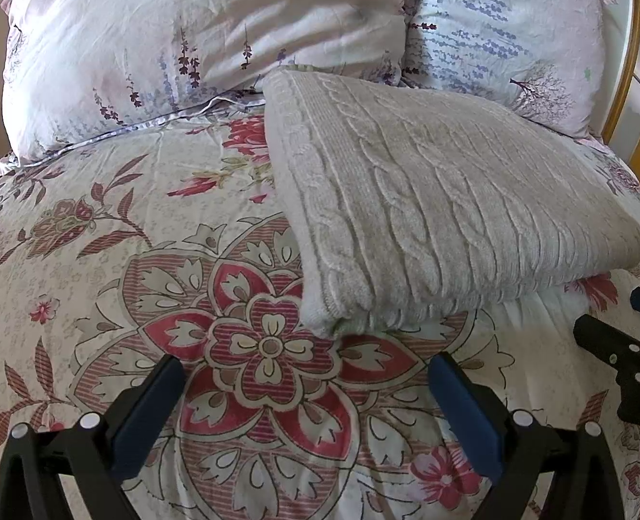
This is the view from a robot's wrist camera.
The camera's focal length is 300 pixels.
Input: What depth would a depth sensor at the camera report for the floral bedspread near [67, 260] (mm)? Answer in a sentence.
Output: It's roughly 141 mm from the lens.
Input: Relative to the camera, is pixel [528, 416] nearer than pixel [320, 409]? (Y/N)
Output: Y
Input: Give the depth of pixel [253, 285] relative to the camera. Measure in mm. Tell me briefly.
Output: About 134 mm from the camera.
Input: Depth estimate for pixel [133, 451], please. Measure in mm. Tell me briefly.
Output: Around 59 mm.
